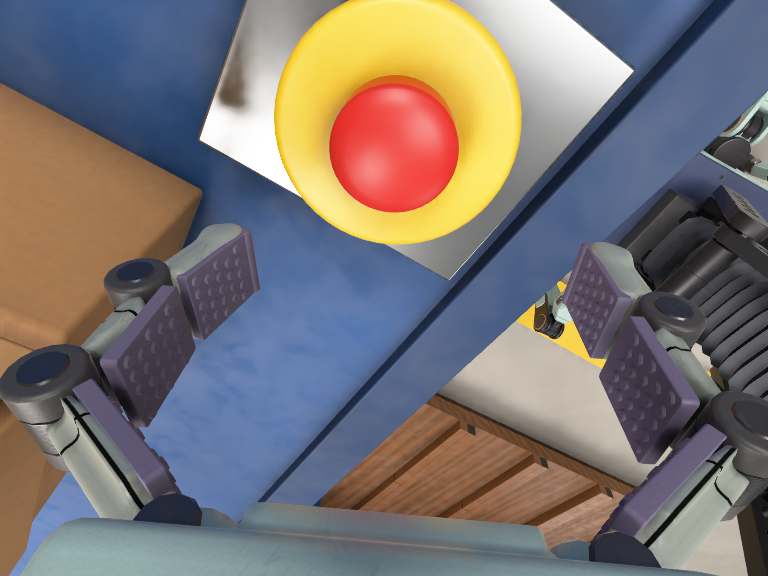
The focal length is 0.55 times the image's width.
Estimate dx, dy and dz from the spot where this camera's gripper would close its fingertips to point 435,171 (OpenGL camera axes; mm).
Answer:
(11, 29, -5)

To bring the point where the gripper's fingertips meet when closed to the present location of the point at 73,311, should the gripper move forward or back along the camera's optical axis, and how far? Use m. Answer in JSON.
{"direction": "forward", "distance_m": 0.027}

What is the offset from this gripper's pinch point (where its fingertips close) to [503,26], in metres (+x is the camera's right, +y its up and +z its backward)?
(0.041, 0.094, -0.033)

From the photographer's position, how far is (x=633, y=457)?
1.881 m

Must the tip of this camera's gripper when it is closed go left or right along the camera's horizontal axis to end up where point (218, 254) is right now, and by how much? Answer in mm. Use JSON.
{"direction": "left", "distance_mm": 51}

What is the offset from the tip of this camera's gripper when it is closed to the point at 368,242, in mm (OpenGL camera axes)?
(-16, 20, -137)

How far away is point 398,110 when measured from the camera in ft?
0.439

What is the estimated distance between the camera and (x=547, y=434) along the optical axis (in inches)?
71.87

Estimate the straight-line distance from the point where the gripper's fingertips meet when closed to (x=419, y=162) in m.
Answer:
0.032

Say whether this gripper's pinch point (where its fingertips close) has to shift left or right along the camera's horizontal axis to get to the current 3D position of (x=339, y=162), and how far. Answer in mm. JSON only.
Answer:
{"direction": "left", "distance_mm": 21}

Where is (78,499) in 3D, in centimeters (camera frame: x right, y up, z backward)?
(-36.2, -25.0, -51.5)

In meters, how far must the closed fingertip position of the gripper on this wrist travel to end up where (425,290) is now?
0.159

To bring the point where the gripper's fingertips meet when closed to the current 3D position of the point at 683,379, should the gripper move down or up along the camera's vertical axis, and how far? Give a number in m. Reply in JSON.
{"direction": "down", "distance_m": 0.028}

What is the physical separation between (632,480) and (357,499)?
4.124ft

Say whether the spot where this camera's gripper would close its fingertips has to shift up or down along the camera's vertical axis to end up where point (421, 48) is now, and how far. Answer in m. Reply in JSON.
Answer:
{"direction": "up", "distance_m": 0.067}

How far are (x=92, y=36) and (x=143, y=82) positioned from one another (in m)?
0.028

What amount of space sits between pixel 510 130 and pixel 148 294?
0.125 meters

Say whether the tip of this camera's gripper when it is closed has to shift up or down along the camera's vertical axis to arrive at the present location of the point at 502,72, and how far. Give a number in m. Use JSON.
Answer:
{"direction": "up", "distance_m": 0.061}

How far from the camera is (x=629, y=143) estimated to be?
21.5 centimetres

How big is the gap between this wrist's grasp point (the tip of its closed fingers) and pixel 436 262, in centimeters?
10.4
